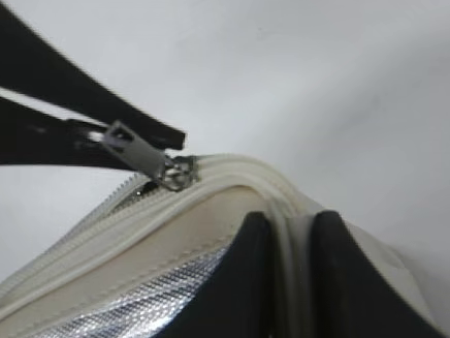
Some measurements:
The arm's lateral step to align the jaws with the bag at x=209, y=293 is 15 mm to the left.
